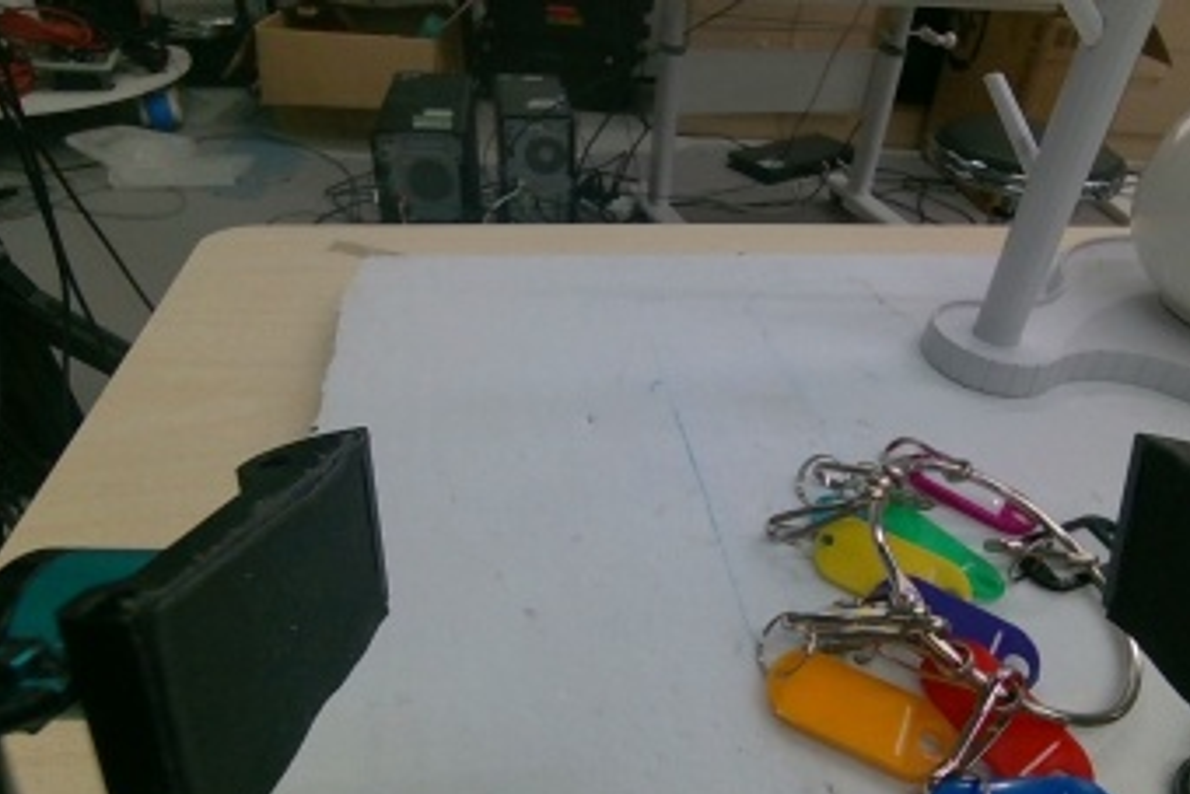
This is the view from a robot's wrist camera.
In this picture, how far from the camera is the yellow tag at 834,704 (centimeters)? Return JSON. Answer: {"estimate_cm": 19.2}
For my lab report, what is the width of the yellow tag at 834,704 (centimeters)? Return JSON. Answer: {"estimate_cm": 1.9}
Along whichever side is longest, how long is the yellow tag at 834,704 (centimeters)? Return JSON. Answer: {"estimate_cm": 4.7}
